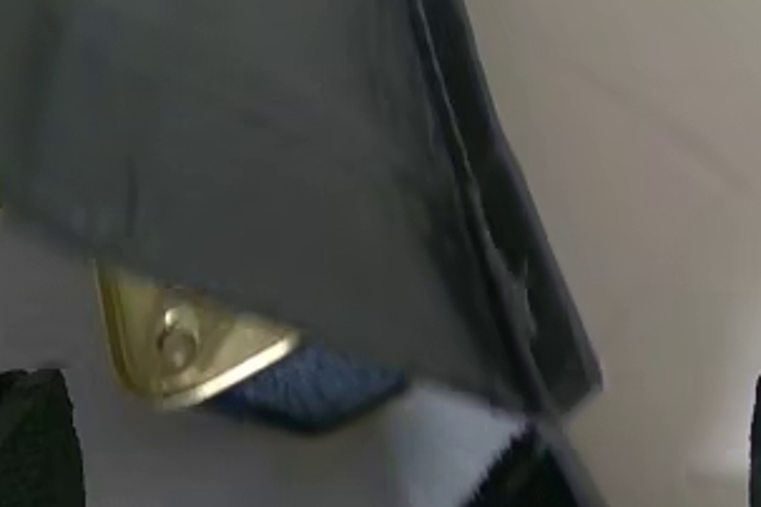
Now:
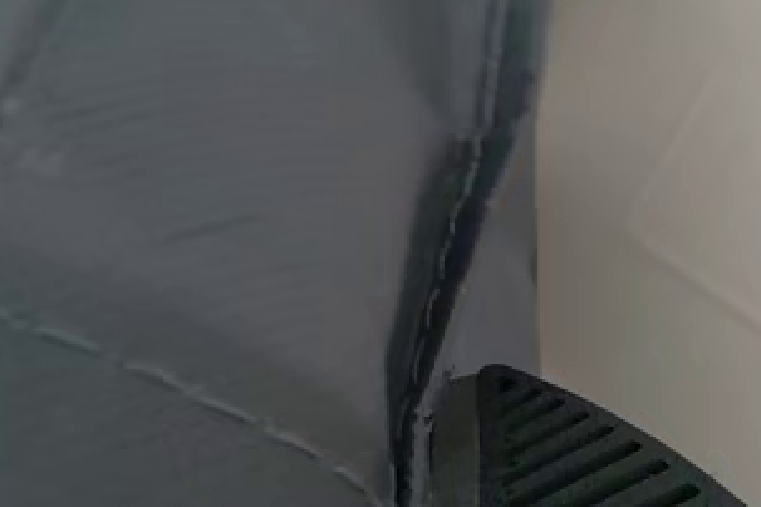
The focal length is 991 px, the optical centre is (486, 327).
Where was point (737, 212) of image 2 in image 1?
[544, 201]
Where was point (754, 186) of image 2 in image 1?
[564, 179]
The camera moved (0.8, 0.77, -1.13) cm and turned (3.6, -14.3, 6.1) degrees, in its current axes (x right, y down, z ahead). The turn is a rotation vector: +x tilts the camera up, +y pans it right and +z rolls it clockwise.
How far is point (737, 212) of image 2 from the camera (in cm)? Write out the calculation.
In image 1: (544, 201)
Lens distortion: small
With the camera's turn undone = (544, 201) rotated by (-3.6, 14.3, -6.1) degrees = (788, 241)
Disparity in x = 788 - 737 = 51 px
Pixels from centre = 788 - 486 = 302 px
Depth = (focal length * move right - pixels from centre * move ahead) / disparity = (991 * 0.8 - 302 * (-1.13)) / 51 = (792.8 - (-341.26)) / 51 = 1134.06 / 51 = 22.2 cm
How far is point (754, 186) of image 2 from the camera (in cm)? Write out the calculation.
In image 1: (564, 179)
Lens distortion: small
With the camera's turn undone = (564, 179) rotated by (-3.6, 14.3, -6.1) degrees = (807, 215)
Disparity in x = 807 - 754 = 53 px
Pixels from centre = 807 - 486 = 321 px
Depth = (focal length * move right - pixels from centre * move ahead) / disparity = (991 * 0.8 - 321 * (-1.13)) / 53 = (792.8 - (-362.73)) / 53 = 1155.53 / 53 = 21.8 cm
